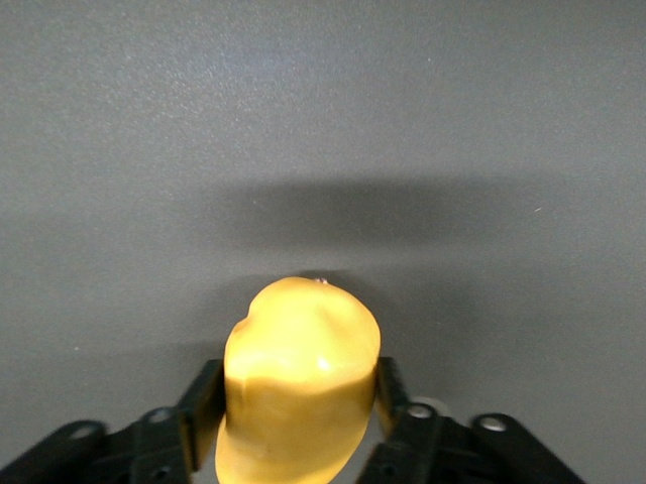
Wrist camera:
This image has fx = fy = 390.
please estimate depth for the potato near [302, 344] about 5.2in
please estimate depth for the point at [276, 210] about 6.4in
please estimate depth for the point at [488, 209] about 6.7in
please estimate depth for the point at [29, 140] about 6.0in
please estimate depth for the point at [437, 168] about 6.5in
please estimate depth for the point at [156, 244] about 6.4in
